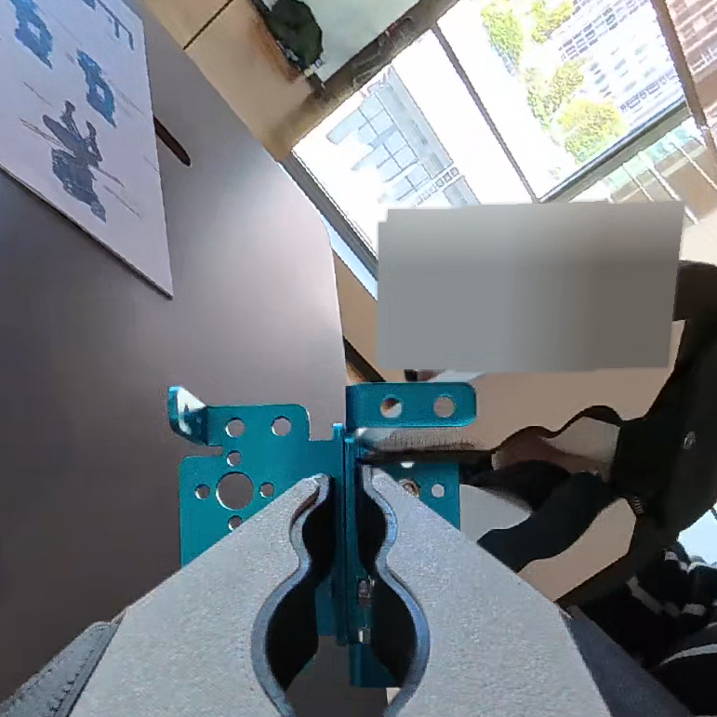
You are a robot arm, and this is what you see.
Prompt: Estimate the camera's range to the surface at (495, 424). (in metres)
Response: Approx. 0.165 metres

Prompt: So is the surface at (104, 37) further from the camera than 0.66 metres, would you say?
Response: No

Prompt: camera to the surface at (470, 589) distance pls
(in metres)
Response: Approx. 0.096 metres

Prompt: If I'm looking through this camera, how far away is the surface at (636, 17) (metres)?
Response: Approx. 3.616 metres

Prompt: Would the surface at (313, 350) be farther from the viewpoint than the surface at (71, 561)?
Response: Yes

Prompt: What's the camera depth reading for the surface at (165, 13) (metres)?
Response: Approx. 3.154 metres

